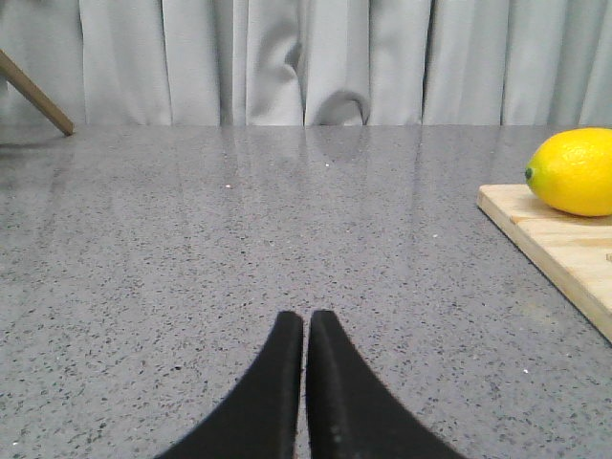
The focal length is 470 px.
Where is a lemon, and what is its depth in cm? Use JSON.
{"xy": [568, 172], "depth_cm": 32.8}
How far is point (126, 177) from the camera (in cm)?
49.8
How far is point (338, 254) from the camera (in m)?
0.339
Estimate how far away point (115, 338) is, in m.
0.254
